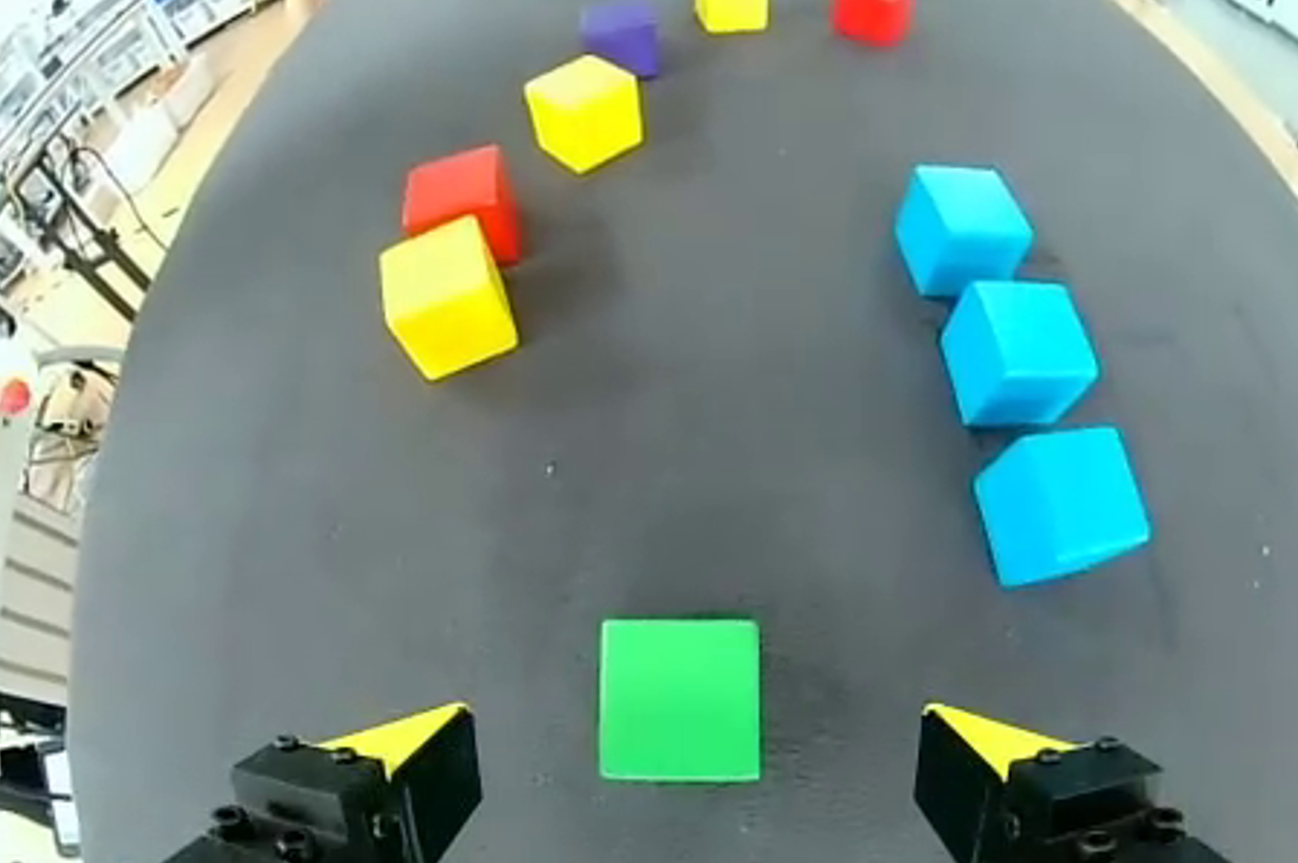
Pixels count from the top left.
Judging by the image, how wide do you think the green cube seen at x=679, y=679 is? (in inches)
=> 1 in
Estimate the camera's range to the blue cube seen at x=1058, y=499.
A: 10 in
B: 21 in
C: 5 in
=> C
